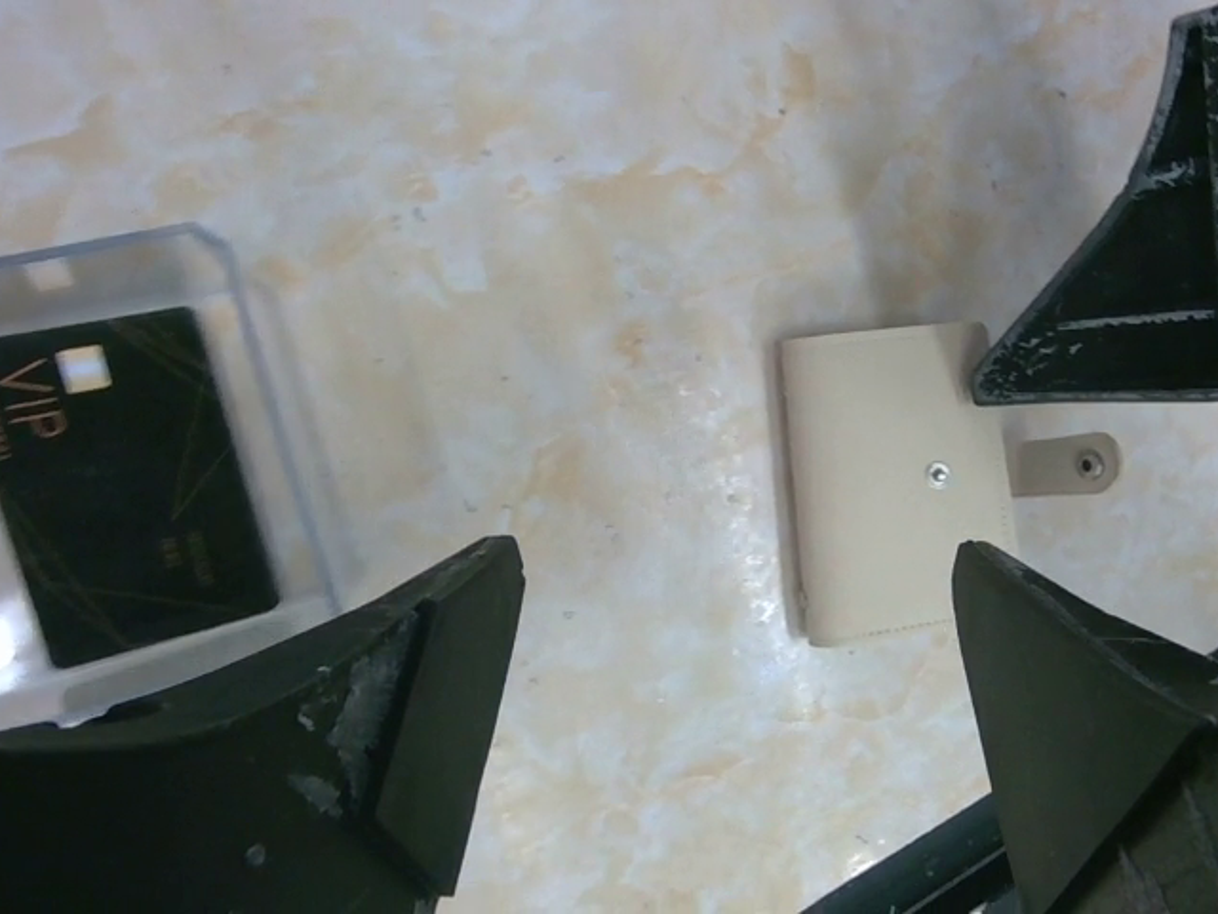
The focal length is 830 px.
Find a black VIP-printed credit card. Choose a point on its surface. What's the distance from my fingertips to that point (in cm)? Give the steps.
Where the fingertips would meet: at (731, 564), depth ≈ 14.9 cm
Black VIP-printed credit card: at (92, 395), depth ≈ 21.4 cm
Ahead = object depth - fingertip depth = 21.4 - 14.9 = 6.5 cm
Right of the fingertips ≈ -16.8 cm
Down from the fingertips ≈ -3.6 cm
Straight-line distance = sqrt(ahead^2 + right^2 + down^2) = sqrt(6.5^2 + (-16.8)^2 + (-3.6)^2) = 18.4 cm
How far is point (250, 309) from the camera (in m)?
0.229
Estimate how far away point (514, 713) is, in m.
0.256
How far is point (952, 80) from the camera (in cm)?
30.9
